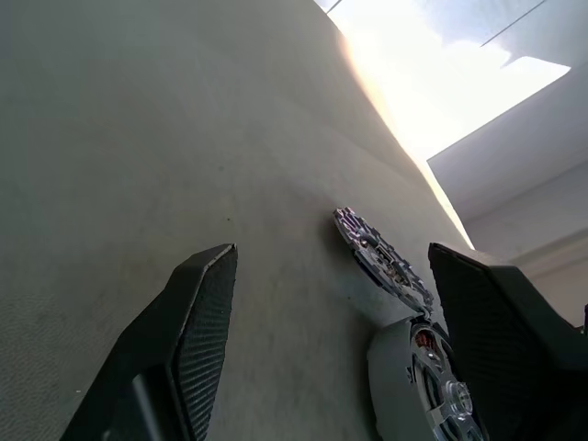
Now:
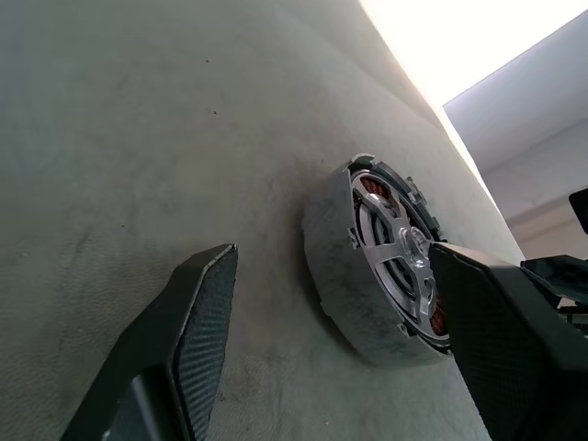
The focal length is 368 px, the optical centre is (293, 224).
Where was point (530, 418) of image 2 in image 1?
on the gripper
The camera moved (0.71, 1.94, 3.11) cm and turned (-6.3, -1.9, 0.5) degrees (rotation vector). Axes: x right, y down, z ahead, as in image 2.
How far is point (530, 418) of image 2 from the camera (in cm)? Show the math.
In image 1: it moves with the camera, so can't triangulate
Estimated depth ~ 6.1 cm
